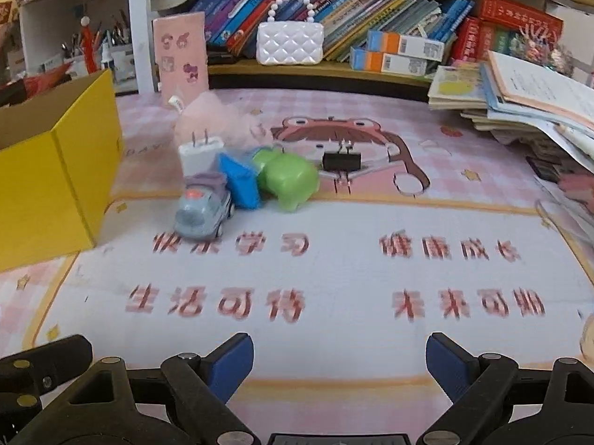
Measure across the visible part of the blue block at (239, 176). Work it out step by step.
Real size: about 5.4 cm
Edge pixels: (230, 155), (254, 209)
Apparent size = sqrt((254 - 230)^2 + (209 - 155)^2) = 59 px
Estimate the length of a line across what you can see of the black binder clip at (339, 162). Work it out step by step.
Real size: about 3.5 cm
Edge pixels: (327, 171), (353, 153)
Apparent size = sqrt((353 - 327)^2 + (171 - 153)^2) = 32 px
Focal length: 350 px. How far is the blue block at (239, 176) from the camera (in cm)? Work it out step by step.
Depth = focal length * real size / apparent size = 350 * 5.4 / 59 = 32.0 cm
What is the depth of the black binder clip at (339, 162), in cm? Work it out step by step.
Depth = focal length * real size / apparent size = 350 * 3.5 / 32 = 38.3 cm
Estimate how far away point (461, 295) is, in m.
0.262
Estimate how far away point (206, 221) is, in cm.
26.3
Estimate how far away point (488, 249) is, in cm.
30.6
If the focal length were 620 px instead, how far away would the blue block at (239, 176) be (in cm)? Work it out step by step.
Depth = focal length * real size / apparent size = 620 * 5.4 / 59 = 56.7 cm
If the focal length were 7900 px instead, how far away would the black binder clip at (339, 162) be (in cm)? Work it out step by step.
Depth = focal length * real size / apparent size = 7900 * 3.5 / 32 = 864.1 cm
